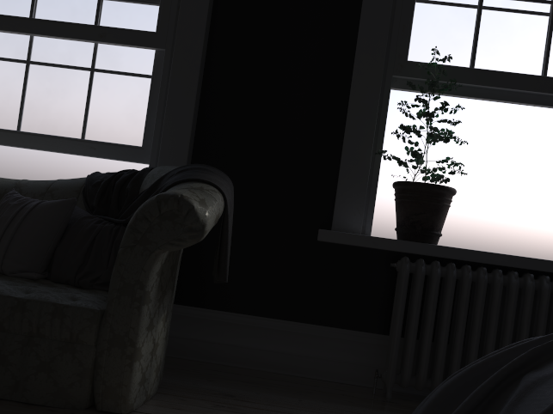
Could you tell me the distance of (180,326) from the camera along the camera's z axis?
4.75 meters

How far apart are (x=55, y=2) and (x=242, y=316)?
2.32 metres

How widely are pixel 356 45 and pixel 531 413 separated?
3.42 meters

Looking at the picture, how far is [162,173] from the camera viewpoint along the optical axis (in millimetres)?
3926

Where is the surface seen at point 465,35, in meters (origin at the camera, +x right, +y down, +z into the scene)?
(1.14, -1.04, 4.69)

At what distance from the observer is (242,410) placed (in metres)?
3.50

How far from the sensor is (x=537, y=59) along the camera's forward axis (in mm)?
4653

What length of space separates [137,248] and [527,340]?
62.4 inches

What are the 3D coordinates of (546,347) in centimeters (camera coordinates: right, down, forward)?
(70, 37, 199)

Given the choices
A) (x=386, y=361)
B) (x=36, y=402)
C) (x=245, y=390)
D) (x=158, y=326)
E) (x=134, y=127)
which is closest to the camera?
(x=36, y=402)

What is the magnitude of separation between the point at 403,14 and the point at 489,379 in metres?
3.17

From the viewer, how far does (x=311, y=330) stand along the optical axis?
4.70 metres

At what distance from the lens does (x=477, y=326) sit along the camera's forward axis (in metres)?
4.28

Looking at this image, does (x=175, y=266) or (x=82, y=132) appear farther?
(x=82, y=132)

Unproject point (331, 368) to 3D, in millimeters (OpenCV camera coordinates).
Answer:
(337, 989, 4657)

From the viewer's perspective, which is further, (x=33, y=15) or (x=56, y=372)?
(x=33, y=15)

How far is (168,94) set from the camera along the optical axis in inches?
186

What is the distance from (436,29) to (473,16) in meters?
0.23

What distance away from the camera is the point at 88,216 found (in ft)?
12.7

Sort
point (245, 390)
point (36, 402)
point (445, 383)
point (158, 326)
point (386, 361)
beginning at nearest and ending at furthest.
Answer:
point (445, 383) → point (36, 402) → point (158, 326) → point (245, 390) → point (386, 361)

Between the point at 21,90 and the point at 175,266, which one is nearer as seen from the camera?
the point at 175,266

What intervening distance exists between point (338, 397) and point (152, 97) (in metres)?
2.16

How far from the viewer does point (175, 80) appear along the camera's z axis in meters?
4.72
